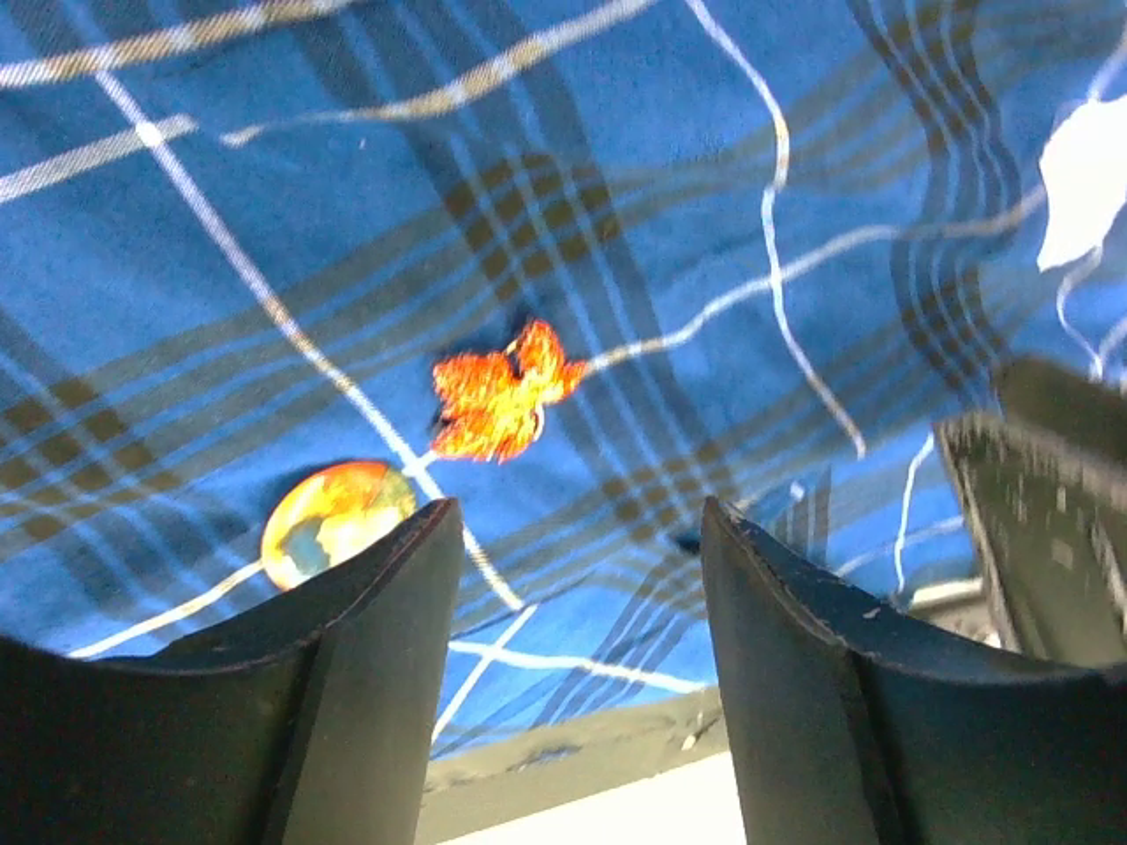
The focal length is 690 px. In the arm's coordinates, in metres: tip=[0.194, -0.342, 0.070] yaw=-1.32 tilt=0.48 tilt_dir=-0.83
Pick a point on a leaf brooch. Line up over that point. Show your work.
Leaf brooch: at (506, 393)
Spot straight below the gripper: (501, 392)
Gap right in the image ~ 0.002 m
Gap up in the image ~ -0.001 m
Image right, in the arm's axes = (cos(yaw), sin(yaw)) = (cos(-1.32), sin(-1.32)) = (0.248, -0.969)
Image up, in the arm's axes = (-sin(yaw), cos(yaw)) = (0.969, 0.248)
Move = gap right * image right + gap up * image up = 0.002 * (0.248, -0.969) + (-0.001) * (0.969, 0.248) = (0.000, -0.002) m
New position = tip + move = (0.194, -0.342) + (0.000, -0.002) = (0.194, -0.344) m
Distance to move = sqrt(0.000**2 + (-0.002)**2) = 0.002 m
Lined up to begin with (within 0.02 m)? 0.002 < 0.02, so yes
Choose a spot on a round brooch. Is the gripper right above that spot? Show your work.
Round brooch: at (337, 518)
Spot straight below the gripper: (501, 392)
Gap right in the image ~ -0.049 m
Gap up in the image ~ -0.027 m
Image right, in the arm's axes = (cos(yaw), sin(yaw)) = (cos(-1.32), sin(-1.32)) = (0.248, -0.969)
Image up, in the arm's axes = (-sin(yaw), cos(yaw)) = (0.969, 0.248)
Move = gap right * image right + gap up * image up = -0.049 * (0.248, -0.969) + (-0.027) * (0.969, 0.248) = (-0.038, 0.041) m
New position = tip + move = (0.194, -0.342) + (-0.038, 0.041) = (0.156, -0.301) m
Distance to move = sqrt((-0.038)**2 + 0.041**2) = 0.056 m
Lined up (within 0.02 m)? 0.056 >= 0.02, so no
